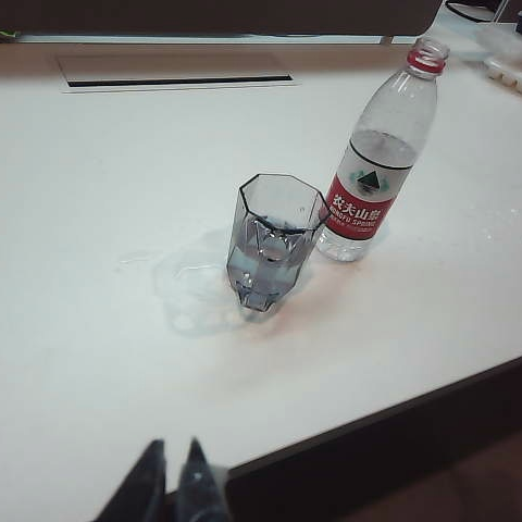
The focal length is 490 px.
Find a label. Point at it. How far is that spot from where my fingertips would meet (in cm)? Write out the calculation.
Where the fingertips would meet: at (176, 460), depth: about 9.5 cm
Label: at (363, 190), depth: about 47.6 cm
Ahead = object depth - fingertip depth = 47.6 - 9.5 = 38.1 cm
Right of the fingertips: about 14.3 cm
Down from the fingertips: about -10.7 cm
Total distance = sqrt(ahead^2 + right^2 + down^2) = sqrt(38.1^2 + 14.3^2 + (-10.7)^2) = 42.1 cm
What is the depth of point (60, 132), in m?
0.617
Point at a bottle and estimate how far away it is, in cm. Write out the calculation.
Location: (387, 138)
Edges: (329, 255), (436, 41)
Span in the image = sqrt((436 - 329)^2 + (255 - 41)^2) = 239 px
Actual span: about 22.4 cm
Distance = focal length * actual span / span in the image = 490 * 22.4 / 239 = 45.9 cm
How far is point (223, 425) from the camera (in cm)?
38.4
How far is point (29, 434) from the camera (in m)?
0.353
